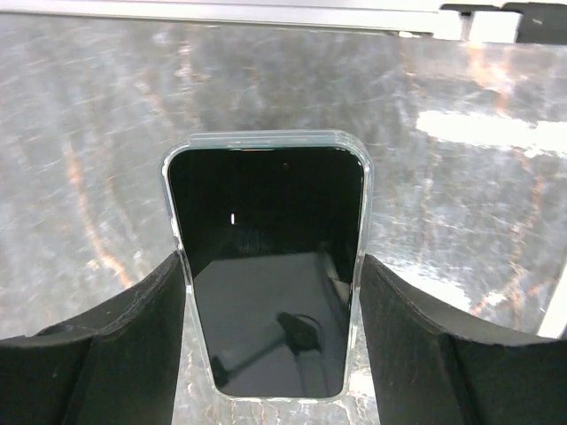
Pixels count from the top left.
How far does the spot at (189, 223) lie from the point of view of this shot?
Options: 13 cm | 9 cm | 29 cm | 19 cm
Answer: 13 cm
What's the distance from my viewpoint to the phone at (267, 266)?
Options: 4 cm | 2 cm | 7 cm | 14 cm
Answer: 14 cm
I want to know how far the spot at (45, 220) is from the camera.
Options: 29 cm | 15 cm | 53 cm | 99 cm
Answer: 29 cm
